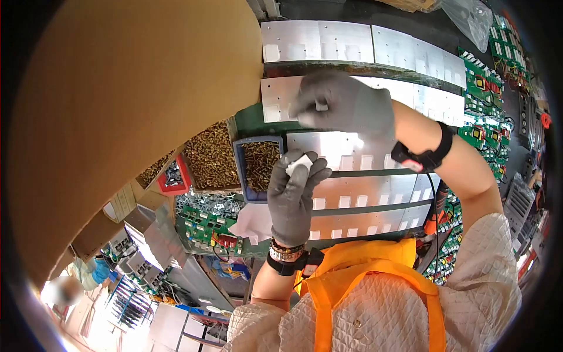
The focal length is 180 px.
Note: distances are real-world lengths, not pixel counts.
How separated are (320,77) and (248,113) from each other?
7.83 inches

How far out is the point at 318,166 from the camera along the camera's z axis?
278 millimetres

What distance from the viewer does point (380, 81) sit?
0.930 feet

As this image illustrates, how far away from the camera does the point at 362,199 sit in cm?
39.8

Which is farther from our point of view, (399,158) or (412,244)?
(412,244)

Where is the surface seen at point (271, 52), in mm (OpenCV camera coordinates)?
(-19, -210, 275)

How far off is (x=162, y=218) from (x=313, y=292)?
487 millimetres

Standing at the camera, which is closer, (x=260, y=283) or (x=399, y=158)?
(x=399, y=158)

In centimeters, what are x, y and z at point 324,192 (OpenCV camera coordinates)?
(12.1, 6.6, 50.1)

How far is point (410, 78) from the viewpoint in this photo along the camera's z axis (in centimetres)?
29.0

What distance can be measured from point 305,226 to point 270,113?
20.9 cm

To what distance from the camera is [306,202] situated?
0.955 ft

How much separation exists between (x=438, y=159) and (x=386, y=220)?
1.011 feet

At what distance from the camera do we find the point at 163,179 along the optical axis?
0.392 meters

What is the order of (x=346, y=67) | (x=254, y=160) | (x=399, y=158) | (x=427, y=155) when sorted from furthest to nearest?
(x=254, y=160)
(x=346, y=67)
(x=399, y=158)
(x=427, y=155)

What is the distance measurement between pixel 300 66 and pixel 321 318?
42.2 cm

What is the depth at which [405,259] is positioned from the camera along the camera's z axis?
36.5 cm

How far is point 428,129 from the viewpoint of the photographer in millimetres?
162

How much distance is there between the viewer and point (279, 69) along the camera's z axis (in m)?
0.316

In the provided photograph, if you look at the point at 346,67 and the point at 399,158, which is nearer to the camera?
the point at 399,158

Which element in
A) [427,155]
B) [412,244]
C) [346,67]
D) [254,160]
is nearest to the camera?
[427,155]

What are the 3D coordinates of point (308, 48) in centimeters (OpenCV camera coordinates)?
(5.0, -22.0, 27.2)

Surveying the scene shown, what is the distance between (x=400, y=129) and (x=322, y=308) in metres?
0.251
